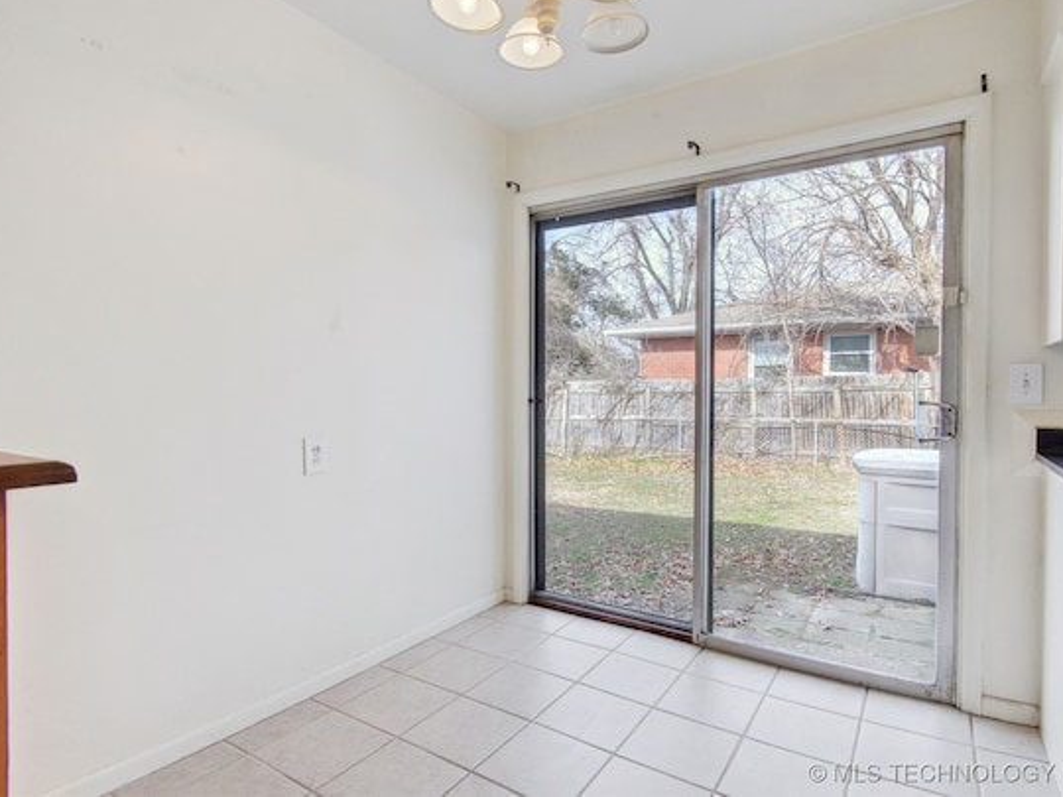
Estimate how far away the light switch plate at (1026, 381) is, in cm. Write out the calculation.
Endpoints: (1026, 362), (1026, 405)
Physical span ~ 14.0 cm
Span in pixels = 405 - 362 = 43 px
Focal length ~ 590 px
Depth = focal length * physical span / span in pixels = 590 * 14.0 / 43 = 192.1 cm
